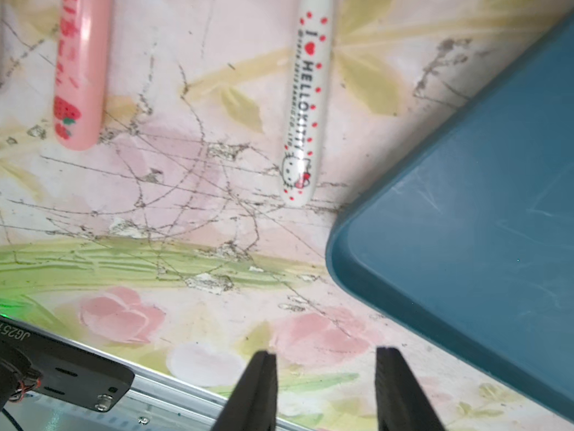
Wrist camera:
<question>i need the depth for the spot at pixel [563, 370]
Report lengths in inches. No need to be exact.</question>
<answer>~9 inches</answer>
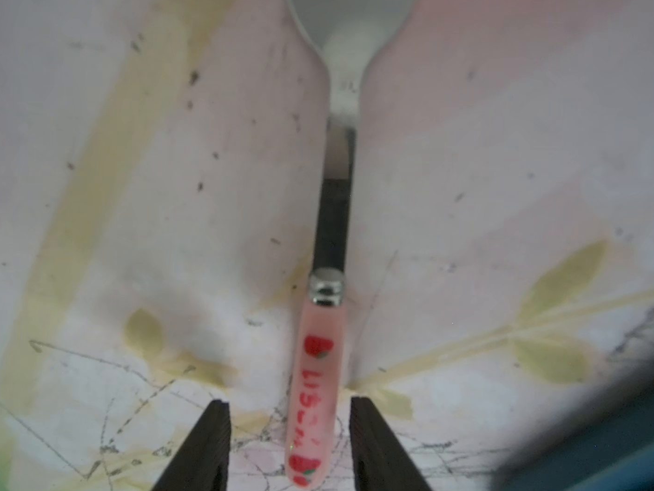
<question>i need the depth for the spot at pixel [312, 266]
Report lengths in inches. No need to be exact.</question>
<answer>~3 inches</answer>
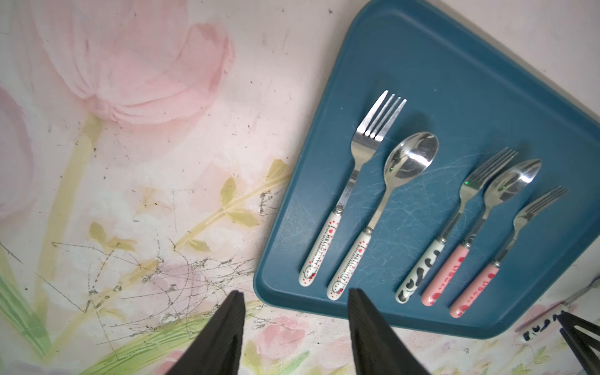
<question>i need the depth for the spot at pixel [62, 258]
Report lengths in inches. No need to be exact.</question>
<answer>~7 inches</answer>
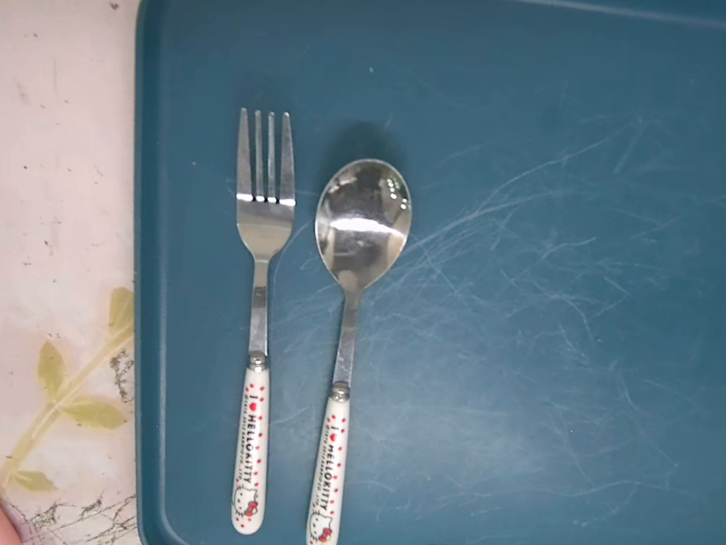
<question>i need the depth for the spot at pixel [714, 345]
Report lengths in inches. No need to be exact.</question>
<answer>~9 inches</answer>
